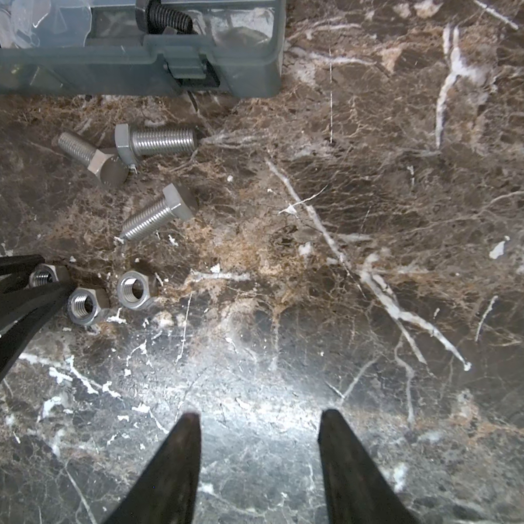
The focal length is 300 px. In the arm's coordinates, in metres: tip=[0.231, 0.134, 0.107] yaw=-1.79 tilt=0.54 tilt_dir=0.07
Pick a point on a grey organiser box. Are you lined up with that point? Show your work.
Grey organiser box: at (227, 59)
Going straight down, the gripper lands at: (286, 351)
Gap right in the picture ≈ -0.028 m
Gap up in the picture ≈ 0.153 m
Picture right, in the arm's axes = (cos(yaw), sin(yaw)) = (cos(-1.79), sin(-1.79)) = (-0.217, -0.976)
Picture up, in the arm's axes = (-sin(yaw), cos(yaw)) = (0.976, -0.217)
Move = gap right · picture right + gap up · picture up = -0.028 · (-0.217, -0.976) + 0.153 · (0.976, -0.217) = (0.155, -0.006) m
New position = tip + move = (0.231, 0.134) + (0.155, -0.006) = (0.386, 0.128) m
Distance to move = √(0.155² + (-0.006)²) = 0.155 m
Lined up (within 0.02 m)? 0.155 ≥ 0.02, so no
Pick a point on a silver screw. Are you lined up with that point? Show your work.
Silver screw: at (178, 204)
Going straight down, the gripper lands at: (286, 351)
Gap right in the picture ≈ -0.064 m
Gap up in the picture ≈ 0.087 m
Picture right, in the arm's axes = (cos(yaw), sin(yaw)) = (cos(-1.79), sin(-1.79)) = (-0.217, -0.976)
Picture up, in the arm's axes = (-sin(yaw), cos(yaw)) = (0.976, -0.217)
Move = gap right · picture right + gap up · picture up = -0.064 · (-0.217, -0.976) + 0.087 · (0.976, -0.217) = (0.099, 0.044) m
New position = tip + move = (0.231, 0.134) + (0.099, 0.044) = (0.330, 0.178) m
Distance to move = √(0.099² + 0.044²) = 0.108 m
Lined up (within 0.02 m)? 0.108 ≥ 0.02, so no
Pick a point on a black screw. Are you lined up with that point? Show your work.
Black screw: at (157, 17)
Going straight down, the gripper lands at: (286, 351)
Gap right in the picture ≈ -0.083 m
Gap up in the picture ≈ 0.204 m
Picture right, in the arm's axes = (cos(yaw), sin(yaw)) = (cos(-1.79), sin(-1.79)) = (-0.217, -0.976)
Picture up, in the arm's axes = (-sin(yaw), cos(yaw)) = (0.976, -0.217)
Move = gap right · picture right + gap up · picture up = -0.083 · (-0.217, -0.976) + 0.204 · (0.976, -0.217) = (0.217, 0.037) m
New position = tip + move = (0.231, 0.134) + (0.217, 0.037) = (0.448, 0.171) m
Distance to move = √(0.217² + 0.037²) = 0.220 m
Lined up (within 0.02 m)? 0.220 ≥ 0.02, so no
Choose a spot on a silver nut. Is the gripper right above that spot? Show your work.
Silver nut: at (87, 306)
Going straight down, the gripper lands at: (286, 351)
Gap right in the picture ≈ -0.146 m
Gap up in the picture ≈ 0.024 m
Picture right, in the arm's axes = (cos(yaw), sin(yaw)) = (cos(-1.79), sin(-1.79)) = (-0.217, -0.976)
Picture up, in the arm's axes = (-sin(yaw), cos(yaw)) = (0.976, -0.217)
Move = gap right · picture right + gap up · picture up = -0.146 · (-0.217, -0.976) + 0.024 · (0.976, -0.217) = (0.055, 0.137) m
New position = tip + move = (0.231, 0.134) + (0.055, 0.137) = (0.286, 0.271) m
Distance to move = √(0.055² + 0.137²) = 0.148 m
Lined up (within 0.02 m)? 0.148 ≥ 0.02, so no
